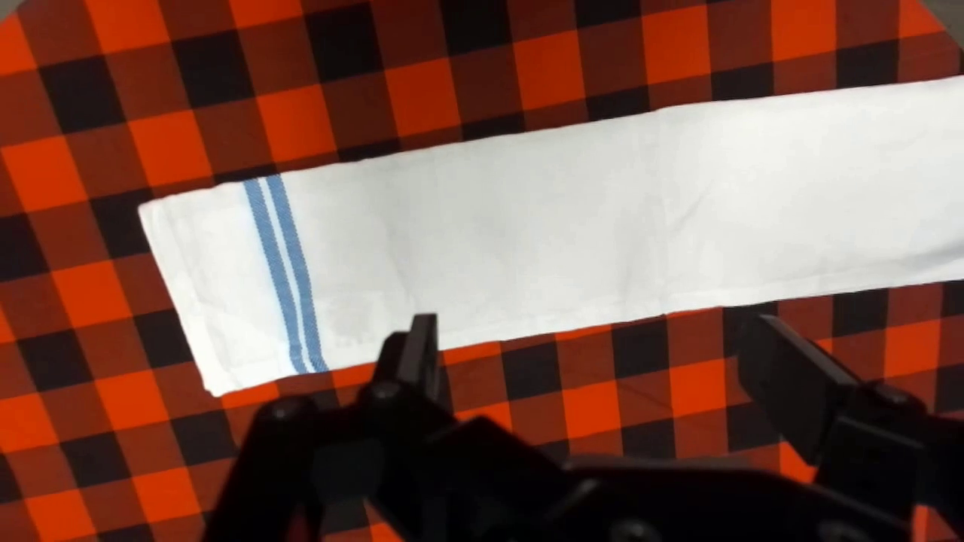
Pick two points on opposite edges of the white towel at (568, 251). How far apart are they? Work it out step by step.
True size ~ 13.5 cm
Edges: (549, 130), (580, 327)
Apparent size = sqrt((580 - 549)**2 + (327 - 130)**2) = 199 px
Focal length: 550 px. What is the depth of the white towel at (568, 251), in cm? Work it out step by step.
Depth = focal length * true size / apparent size = 550 * 13.5 / 199 = 37.3 cm
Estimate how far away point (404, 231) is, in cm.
36.5
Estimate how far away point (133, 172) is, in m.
0.35
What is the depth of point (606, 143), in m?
0.35
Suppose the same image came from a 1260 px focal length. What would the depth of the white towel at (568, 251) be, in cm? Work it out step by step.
Depth = focal length * true size / apparent size = 1260 * 13.5 / 199 = 85.5 cm
